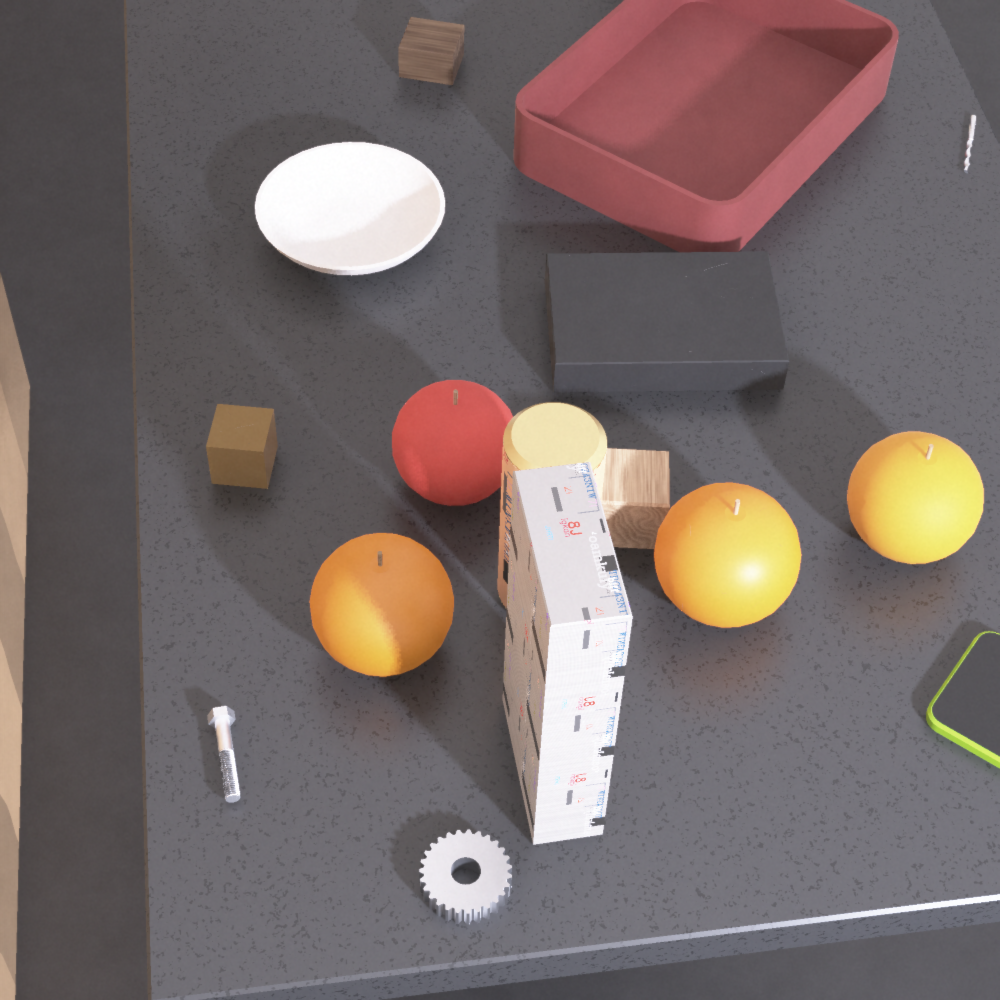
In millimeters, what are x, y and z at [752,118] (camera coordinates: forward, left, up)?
(1293, -179, 270)

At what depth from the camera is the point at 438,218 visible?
1185mm

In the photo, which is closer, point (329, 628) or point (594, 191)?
point (329, 628)

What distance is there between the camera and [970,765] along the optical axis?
3.169ft

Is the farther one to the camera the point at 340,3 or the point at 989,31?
the point at 989,31

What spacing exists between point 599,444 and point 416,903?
24.7cm

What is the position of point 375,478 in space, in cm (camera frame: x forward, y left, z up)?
(108.0, 7.4, 1.3)

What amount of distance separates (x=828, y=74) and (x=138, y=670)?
114.9 cm

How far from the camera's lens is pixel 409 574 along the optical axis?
37.43 inches

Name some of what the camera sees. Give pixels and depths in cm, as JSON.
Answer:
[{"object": "tray", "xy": [702, 111], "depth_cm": 129.7}]

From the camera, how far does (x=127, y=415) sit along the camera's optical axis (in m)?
2.37

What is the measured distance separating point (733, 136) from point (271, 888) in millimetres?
644

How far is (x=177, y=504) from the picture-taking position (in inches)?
41.91

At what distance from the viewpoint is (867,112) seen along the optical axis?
1.30m

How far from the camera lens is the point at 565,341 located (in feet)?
3.67

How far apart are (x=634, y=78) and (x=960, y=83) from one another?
238 mm

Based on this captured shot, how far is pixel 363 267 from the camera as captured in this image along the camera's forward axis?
1155 mm

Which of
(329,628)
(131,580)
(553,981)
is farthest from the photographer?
(131,580)
